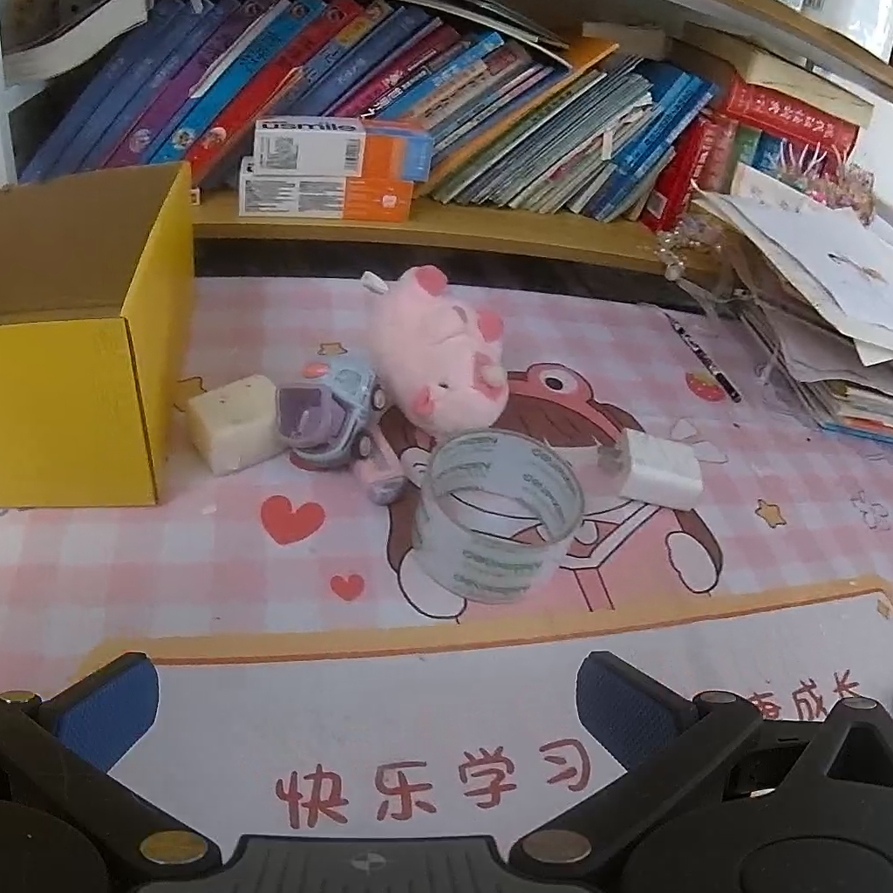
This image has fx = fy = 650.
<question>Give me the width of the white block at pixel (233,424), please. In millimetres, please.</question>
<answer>50</answer>
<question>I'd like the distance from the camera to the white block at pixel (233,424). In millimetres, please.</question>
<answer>348</answer>
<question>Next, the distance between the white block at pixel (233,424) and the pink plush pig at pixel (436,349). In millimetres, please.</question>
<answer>123</answer>
